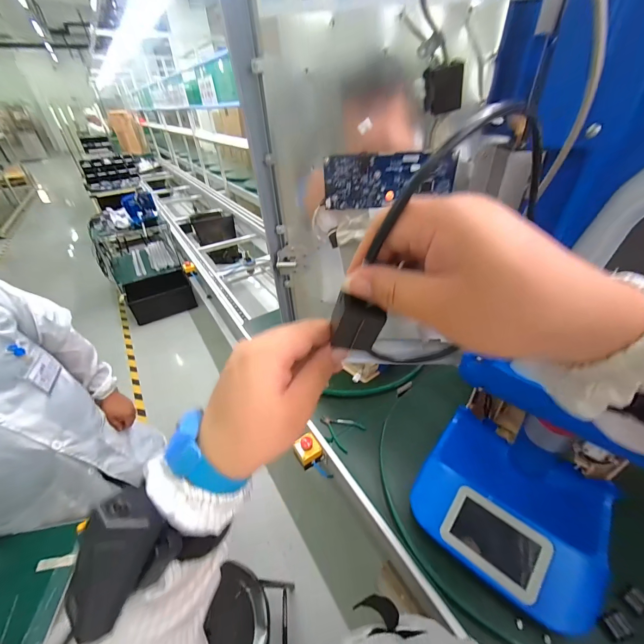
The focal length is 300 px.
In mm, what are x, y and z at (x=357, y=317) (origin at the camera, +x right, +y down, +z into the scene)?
(24, -3, 201)

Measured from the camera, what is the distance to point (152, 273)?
2.479 m

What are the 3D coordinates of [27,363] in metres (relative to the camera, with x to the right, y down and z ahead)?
(-0.642, 0.090, 0.650)

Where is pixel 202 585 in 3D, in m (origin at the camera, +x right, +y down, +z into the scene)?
(-0.082, 0.181, 0.204)

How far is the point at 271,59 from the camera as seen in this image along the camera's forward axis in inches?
13.18

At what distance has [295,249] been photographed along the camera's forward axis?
0.472m

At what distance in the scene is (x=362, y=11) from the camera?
1.011 feet

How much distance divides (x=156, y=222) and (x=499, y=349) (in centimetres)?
276.9

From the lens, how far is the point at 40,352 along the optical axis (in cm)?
69.0

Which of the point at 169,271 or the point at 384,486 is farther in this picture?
the point at 169,271

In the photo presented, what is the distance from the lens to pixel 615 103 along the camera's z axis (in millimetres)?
266

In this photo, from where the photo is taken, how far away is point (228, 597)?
0.800 metres

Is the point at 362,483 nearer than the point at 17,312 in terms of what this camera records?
No

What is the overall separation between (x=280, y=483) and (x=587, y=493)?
1149 millimetres

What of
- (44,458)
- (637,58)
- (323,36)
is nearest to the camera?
(637,58)

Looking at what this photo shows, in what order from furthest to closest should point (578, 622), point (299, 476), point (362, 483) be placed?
point (299, 476), point (362, 483), point (578, 622)

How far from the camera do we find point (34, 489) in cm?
66.9

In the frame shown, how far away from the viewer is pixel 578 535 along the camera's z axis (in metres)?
0.601

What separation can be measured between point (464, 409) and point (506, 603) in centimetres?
40.9

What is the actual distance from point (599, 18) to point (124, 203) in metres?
2.787

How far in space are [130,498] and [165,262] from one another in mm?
2800

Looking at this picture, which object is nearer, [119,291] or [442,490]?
[442,490]

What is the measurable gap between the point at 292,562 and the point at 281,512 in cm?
18.9
